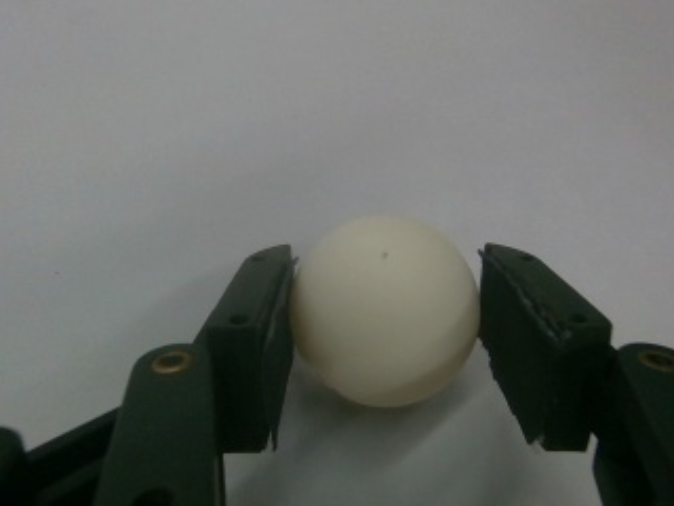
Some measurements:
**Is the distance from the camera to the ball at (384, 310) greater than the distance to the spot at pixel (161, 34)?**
nope

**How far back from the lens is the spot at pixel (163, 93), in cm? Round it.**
around 16 cm

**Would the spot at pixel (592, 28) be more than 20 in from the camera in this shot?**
nope

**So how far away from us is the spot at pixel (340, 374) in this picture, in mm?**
around 73 mm

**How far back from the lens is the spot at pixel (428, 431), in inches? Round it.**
around 4 in

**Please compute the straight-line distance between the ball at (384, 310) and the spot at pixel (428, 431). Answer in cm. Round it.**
around 5 cm

